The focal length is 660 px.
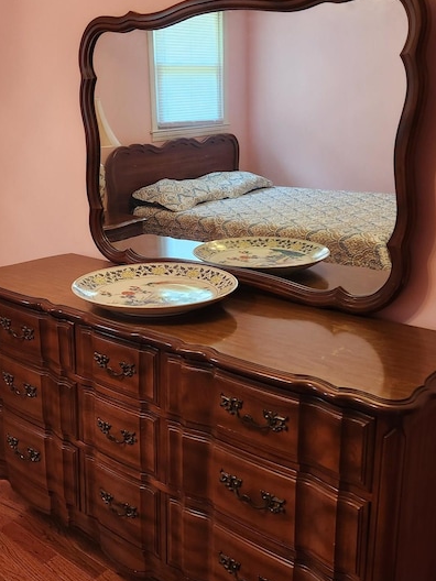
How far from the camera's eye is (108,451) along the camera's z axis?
6.14ft

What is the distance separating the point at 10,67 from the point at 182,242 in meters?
1.13

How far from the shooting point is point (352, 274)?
1748 millimetres

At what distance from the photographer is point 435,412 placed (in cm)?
148

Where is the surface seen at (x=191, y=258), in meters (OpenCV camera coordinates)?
(-0.09, -0.10, 2.09)

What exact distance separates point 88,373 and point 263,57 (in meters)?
1.02

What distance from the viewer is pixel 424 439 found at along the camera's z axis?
1445 millimetres

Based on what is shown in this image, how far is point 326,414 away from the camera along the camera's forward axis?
4.48ft

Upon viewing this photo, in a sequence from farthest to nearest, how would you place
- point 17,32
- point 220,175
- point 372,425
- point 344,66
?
point 17,32
point 220,175
point 344,66
point 372,425

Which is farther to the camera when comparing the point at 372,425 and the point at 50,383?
the point at 50,383

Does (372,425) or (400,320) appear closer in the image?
(372,425)

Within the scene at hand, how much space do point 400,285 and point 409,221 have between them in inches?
6.3

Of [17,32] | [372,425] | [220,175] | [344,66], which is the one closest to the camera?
[372,425]

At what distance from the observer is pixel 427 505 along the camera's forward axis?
1536 mm

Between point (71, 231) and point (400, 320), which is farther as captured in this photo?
point (71, 231)

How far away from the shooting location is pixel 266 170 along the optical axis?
6.21 ft

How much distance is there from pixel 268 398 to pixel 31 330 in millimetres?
902

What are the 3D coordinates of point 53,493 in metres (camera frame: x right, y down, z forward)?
(-0.54, 0.66, 2.13)

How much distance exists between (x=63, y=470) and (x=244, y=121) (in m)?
1.20

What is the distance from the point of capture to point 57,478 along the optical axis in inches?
82.0

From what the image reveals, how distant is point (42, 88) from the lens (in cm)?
248

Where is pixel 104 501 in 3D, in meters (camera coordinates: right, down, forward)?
(-0.34, 0.62, 1.94)

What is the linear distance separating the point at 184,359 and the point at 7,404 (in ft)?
3.02
